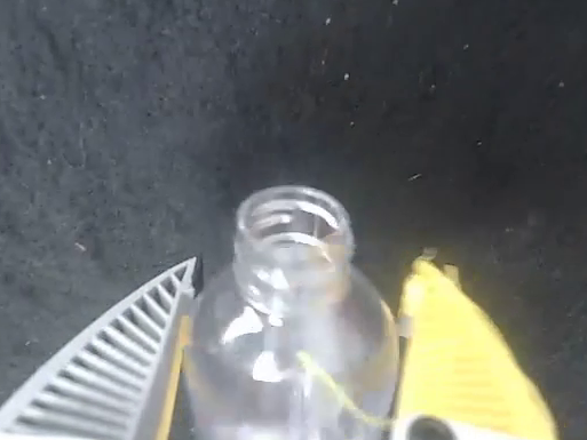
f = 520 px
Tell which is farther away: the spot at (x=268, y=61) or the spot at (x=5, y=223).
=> the spot at (x=5, y=223)
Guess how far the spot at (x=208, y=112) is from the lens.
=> about 0.129 meters
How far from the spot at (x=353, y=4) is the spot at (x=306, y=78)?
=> about 0.019 meters
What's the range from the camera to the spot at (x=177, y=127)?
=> about 0.131 meters
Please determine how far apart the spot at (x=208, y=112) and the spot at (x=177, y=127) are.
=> about 0.009 meters
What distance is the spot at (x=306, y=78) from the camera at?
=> about 0.124 meters
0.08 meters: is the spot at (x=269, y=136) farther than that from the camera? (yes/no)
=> yes
